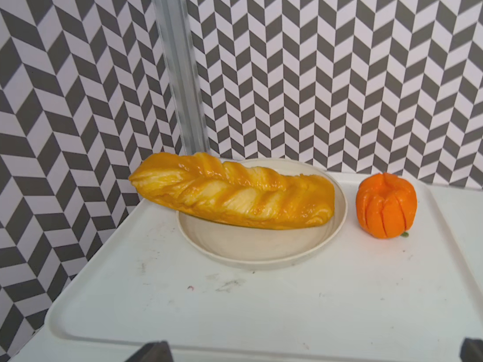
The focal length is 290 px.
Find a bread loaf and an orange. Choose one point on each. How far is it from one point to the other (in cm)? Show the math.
Bread loaf: pixel (235, 196), depth ≈ 32.2 cm
Orange: pixel (386, 205), depth ≈ 32.4 cm
Gap in the image plane ≈ 16.6 cm
Depth gap = 32.4 − 32.2 = 0.2 cm
Straight-line distance = √(gap in the image plane² + depth gap²) = √(16.6² + 0.2²) = 16.6 cm
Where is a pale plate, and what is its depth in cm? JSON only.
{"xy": [259, 251], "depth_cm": 32.0}
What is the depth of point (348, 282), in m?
0.289
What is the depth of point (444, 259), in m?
0.318
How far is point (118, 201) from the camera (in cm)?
38.4
